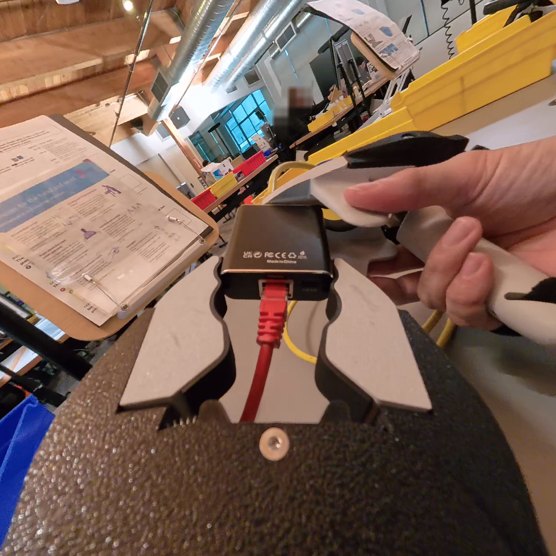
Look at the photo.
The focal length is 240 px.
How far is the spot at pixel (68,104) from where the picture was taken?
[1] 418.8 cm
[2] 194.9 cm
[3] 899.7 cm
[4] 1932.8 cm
[1]
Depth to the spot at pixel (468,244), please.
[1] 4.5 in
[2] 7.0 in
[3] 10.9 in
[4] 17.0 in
[1]
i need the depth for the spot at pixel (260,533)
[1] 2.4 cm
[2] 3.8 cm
[2]
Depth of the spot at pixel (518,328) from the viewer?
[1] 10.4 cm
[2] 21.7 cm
[1]
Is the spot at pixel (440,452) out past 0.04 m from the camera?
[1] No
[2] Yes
[2]
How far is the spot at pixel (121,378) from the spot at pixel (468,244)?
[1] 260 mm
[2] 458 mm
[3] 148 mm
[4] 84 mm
[3]
